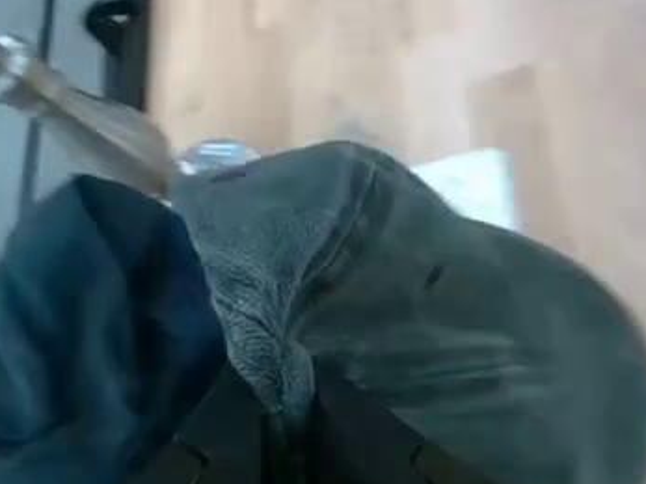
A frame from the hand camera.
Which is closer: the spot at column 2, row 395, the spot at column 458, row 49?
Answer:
the spot at column 2, row 395
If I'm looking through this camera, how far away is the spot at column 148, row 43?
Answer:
about 0.649 meters
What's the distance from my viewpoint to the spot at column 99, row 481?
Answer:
about 0.215 meters
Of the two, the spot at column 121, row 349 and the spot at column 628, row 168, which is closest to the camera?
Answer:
the spot at column 121, row 349
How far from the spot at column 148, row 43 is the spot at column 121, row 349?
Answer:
about 0.503 meters
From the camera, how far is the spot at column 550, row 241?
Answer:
about 0.421 meters
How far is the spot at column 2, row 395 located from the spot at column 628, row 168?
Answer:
about 0.391 meters
